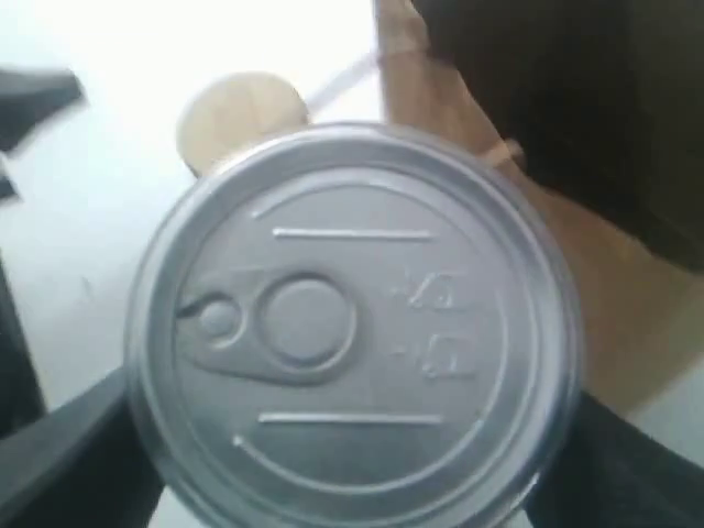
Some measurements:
1. At what distance from the camera does point x=195, y=367 appear? Report lengths in centimetres.
About 8.0 cm.
2. Check whether the distance from the camera to point x=175, y=99 exceeds 30 cm. Write 1 for yes and 0 for no.
1
3. Estimate the distance between the camera and point x=96, y=98. Report lengths in centimetres.
The camera is 63.5 cm from point x=96, y=98.
4. Now find how far point x=149, y=239 is from point x=26, y=470. Report lengths in centimetres.
roughly 50.2 cm
